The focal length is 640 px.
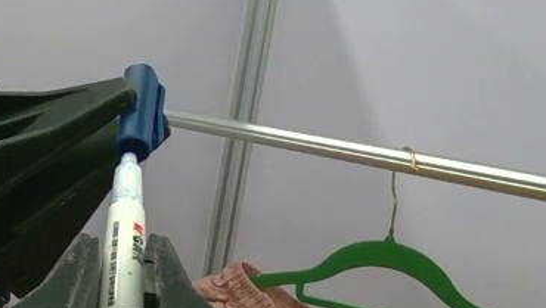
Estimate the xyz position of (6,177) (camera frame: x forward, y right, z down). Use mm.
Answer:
(186, -83, 7)

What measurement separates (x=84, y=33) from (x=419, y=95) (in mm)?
410

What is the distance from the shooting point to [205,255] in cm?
96.4

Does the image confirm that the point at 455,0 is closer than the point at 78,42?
No

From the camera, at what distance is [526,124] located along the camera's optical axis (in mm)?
734

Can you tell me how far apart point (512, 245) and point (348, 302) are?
9.07 inches

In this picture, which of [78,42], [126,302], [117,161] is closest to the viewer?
[126,302]

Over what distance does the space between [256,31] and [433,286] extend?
513 mm

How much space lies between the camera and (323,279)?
591 mm

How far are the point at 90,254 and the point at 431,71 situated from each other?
0.723 meters

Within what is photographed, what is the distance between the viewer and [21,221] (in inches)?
7.89

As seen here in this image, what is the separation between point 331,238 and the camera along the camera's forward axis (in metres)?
0.867

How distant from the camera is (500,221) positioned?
73.3cm

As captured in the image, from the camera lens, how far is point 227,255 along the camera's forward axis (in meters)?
0.967

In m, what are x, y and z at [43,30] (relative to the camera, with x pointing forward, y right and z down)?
(0.702, -0.264, -0.144)

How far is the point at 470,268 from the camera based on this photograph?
74.9 cm

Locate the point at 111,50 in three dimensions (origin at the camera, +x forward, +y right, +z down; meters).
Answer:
(0.778, -0.203, -0.130)

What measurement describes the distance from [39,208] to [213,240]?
77.3 cm

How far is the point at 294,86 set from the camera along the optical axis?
92.6cm

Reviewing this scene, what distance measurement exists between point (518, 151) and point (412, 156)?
0.769ft

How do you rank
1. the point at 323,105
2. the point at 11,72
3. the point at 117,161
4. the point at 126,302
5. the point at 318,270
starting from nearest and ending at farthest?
the point at 126,302, the point at 117,161, the point at 318,270, the point at 11,72, the point at 323,105

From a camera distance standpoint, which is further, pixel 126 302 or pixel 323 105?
pixel 323 105

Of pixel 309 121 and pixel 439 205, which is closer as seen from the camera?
pixel 439 205
